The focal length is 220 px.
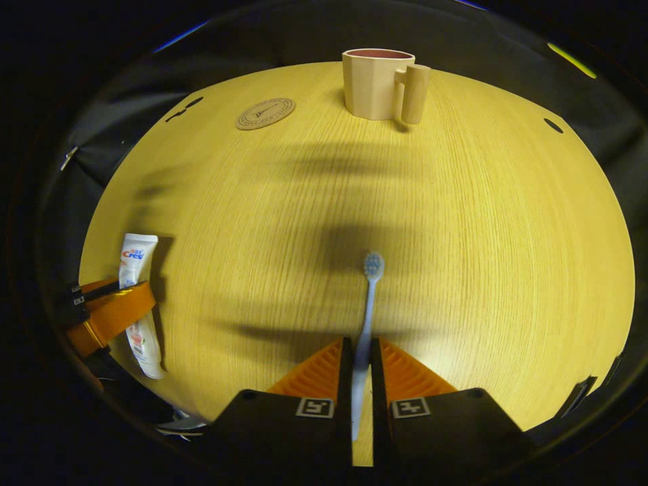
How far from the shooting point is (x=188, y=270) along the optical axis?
17.0cm

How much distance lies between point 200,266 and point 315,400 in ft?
0.51

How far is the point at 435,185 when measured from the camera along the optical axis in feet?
0.52

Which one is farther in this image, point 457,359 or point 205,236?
point 205,236

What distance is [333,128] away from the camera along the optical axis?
0.667ft

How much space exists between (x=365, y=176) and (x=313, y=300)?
11.8 cm

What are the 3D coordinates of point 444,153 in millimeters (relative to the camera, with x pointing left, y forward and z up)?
(-112, 169, 100)

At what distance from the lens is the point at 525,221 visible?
0.13 meters

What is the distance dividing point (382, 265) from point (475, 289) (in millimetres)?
71

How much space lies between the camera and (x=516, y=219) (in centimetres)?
13.2

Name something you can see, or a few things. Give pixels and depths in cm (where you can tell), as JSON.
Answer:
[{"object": "table", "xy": [499, 236], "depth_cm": 13.0}, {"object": "cup", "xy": [376, 84]}, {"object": "toothbrush", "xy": [366, 310], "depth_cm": 13.1}]

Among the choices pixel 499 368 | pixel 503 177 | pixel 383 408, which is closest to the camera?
pixel 383 408

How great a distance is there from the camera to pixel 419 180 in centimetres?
16.1

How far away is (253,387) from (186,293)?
105 millimetres

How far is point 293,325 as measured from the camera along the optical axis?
0.14 m

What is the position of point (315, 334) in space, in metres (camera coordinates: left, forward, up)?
(0.007, 0.133, -0.069)

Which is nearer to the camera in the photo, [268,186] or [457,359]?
[457,359]

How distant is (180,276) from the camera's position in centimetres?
16.9
